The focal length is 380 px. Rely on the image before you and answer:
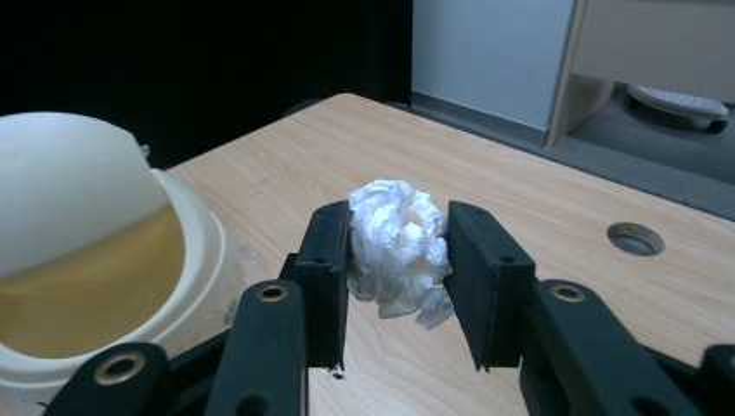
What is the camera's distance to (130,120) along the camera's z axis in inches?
44.23

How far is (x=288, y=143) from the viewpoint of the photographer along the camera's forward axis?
0.604m

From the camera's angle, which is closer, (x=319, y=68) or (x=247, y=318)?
(x=247, y=318)

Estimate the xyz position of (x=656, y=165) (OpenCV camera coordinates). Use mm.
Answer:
(1071, -156, 1384)

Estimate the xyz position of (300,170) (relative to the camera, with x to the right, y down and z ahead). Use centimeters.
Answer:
(-9.4, -5.2, 53.7)

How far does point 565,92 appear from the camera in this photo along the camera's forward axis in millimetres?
1408

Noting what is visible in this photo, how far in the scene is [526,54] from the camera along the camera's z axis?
1.413 m

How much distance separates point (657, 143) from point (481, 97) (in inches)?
28.13

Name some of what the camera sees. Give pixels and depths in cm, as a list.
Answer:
- crumpled white tissue [399,241]: 9.3 cm

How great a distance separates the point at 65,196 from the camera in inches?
6.57

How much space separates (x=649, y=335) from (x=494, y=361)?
0.993 feet

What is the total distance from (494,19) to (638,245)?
4.304 feet

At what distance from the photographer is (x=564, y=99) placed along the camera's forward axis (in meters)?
1.426

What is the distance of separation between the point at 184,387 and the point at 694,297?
1.326ft

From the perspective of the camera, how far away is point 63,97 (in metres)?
0.984

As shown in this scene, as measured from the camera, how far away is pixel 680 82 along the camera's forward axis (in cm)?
114.0

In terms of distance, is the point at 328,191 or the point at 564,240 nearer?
the point at 564,240

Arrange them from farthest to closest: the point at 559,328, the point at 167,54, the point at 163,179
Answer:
1. the point at 167,54
2. the point at 163,179
3. the point at 559,328
